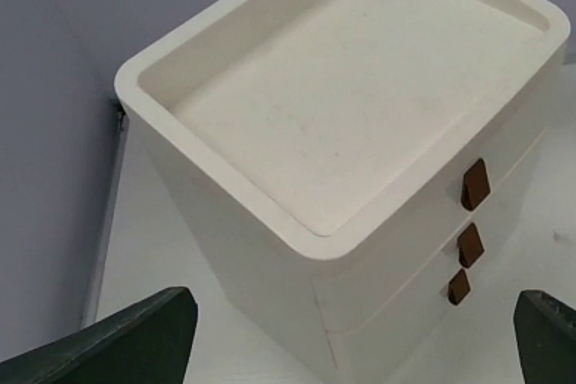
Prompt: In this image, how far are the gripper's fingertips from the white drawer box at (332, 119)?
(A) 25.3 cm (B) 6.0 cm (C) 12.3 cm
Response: A

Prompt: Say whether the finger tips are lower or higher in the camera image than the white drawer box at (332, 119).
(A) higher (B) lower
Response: B

